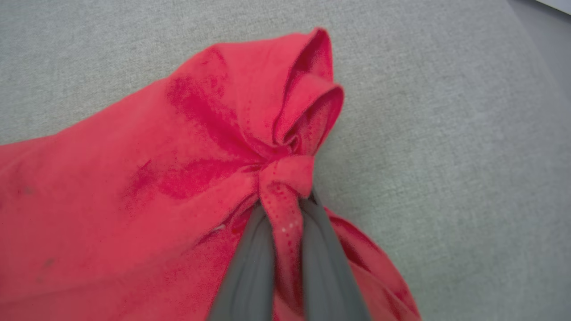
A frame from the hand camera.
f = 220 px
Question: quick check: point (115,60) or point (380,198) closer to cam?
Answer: point (380,198)

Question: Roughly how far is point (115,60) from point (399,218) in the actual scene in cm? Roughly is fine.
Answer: 20 centimeters

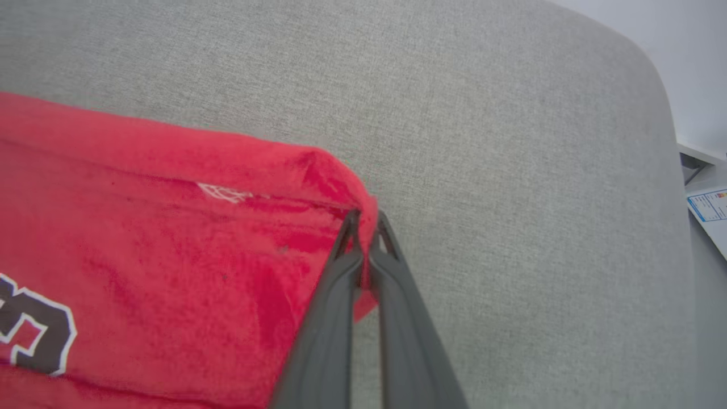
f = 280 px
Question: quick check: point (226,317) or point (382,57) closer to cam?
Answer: point (226,317)

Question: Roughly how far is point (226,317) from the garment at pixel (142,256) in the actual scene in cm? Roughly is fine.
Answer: 6 centimeters

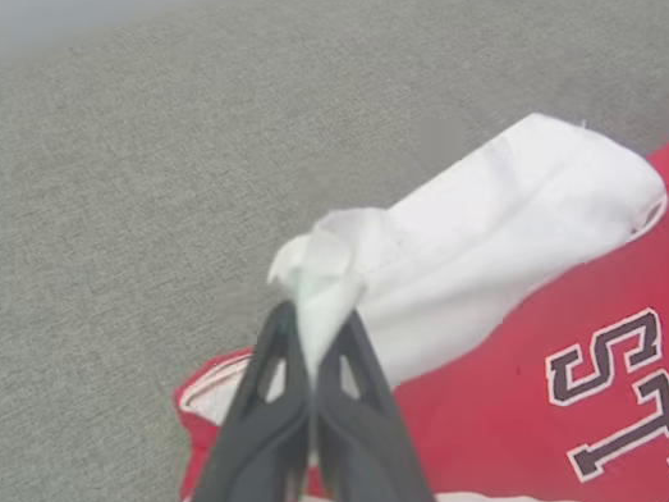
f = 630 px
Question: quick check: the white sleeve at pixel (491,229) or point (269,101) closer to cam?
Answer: the white sleeve at pixel (491,229)

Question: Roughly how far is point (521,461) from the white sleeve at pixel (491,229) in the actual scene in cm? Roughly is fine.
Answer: 16 centimeters

